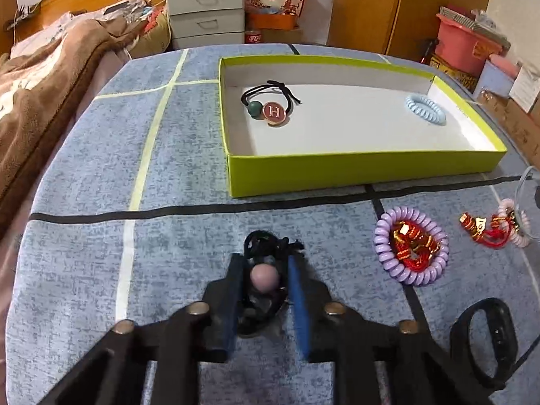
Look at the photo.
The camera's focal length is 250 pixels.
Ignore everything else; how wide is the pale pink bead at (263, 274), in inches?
0.5 in
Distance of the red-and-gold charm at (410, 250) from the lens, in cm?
12.0 cm
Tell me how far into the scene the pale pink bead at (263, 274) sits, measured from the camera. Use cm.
10.8 cm
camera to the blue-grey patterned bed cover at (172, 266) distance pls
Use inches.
4.7 in
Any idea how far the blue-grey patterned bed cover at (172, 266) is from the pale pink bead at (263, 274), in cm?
4.9 cm
